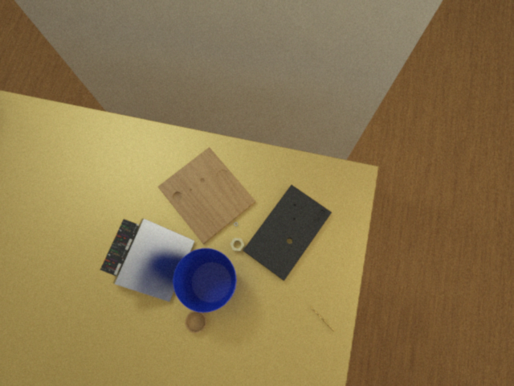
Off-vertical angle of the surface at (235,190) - 90°
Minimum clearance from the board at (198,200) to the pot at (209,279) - 42 millimetres
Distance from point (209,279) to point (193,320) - 106 millimetres
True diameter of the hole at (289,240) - 16 millimetres
